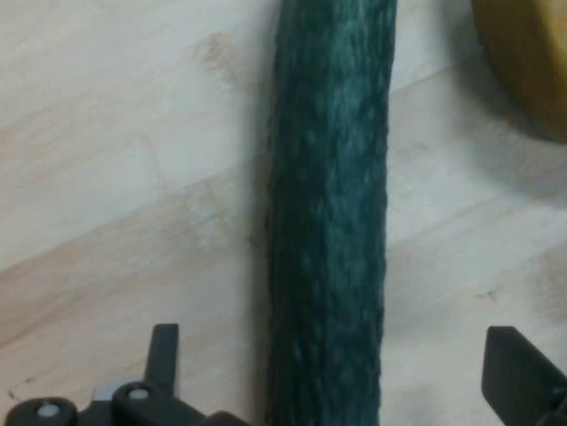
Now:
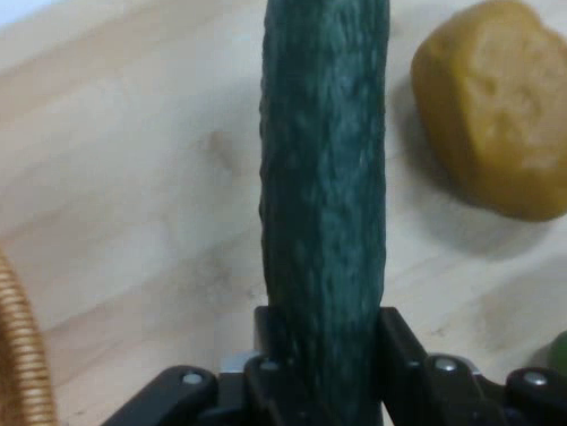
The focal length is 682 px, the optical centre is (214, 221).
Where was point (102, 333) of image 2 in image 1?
[62, 282]
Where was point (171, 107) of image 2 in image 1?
[160, 0]
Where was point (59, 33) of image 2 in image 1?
out of view
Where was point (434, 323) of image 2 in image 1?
[483, 284]
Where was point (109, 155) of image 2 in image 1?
[79, 59]
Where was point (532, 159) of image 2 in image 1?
out of view
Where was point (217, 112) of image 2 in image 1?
[219, 10]
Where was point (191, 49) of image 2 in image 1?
out of view
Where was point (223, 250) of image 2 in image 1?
[219, 184]
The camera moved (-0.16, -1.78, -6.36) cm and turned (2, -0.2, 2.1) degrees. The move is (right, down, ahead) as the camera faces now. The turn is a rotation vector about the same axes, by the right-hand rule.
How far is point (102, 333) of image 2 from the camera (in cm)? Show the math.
In image 1: (62, 282)
Lens distortion: small
With the camera's turn undone = (62, 282) rotated by (-2, 0.2, -2.1) degrees = (67, 312)
Parallax in x = 67 − 102 = -35 px
Pixels from centre = 67 − 214 = -147 px
Depth = (focal length × move right − pixels from centre × move ahead) / parallax = (682 × (-0.16) − (-147) × (-6.36)) / (-35) = (-109.12 − 934.92) / (-35) = -1044.04 / (-35) = 29.8 cm
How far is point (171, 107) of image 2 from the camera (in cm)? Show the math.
In image 1: (160, 0)
Lens distortion: small
With the camera's turn undone = (160, 0) rotated by (-2, 0.2, -2.1) degrees = (155, 28)
Parallax in y = 28 − 107 = -79 px
Pixels from centre = 28 − 221 = -193 px
Depth = (focal length × move down − pixels from centre × move ahead) / parallax = (682 × (-1.78) − (-193) × (-6.36)) / (-79) = (-1213.96 − 1227.48) / (-79) = -2441.44 / (-79) = 30.9 cm
